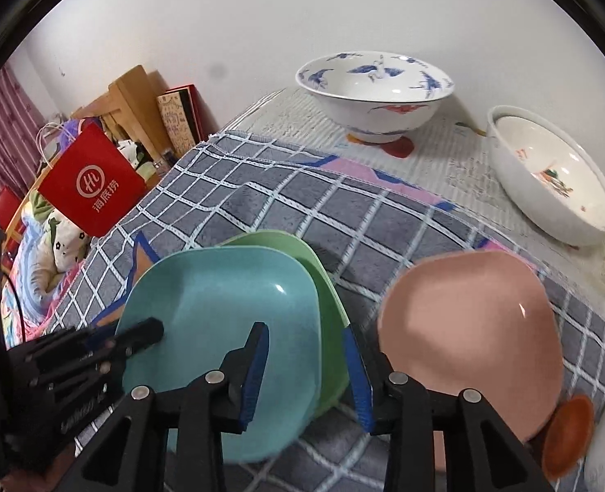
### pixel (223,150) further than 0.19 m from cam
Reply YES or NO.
YES

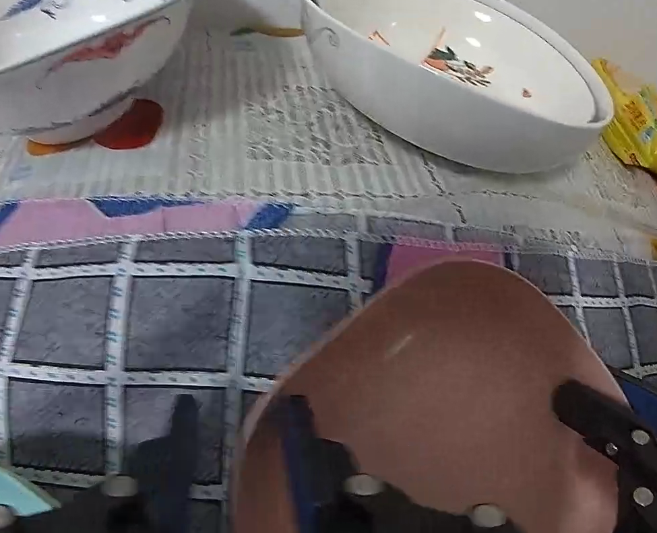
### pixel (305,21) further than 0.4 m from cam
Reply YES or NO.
NO

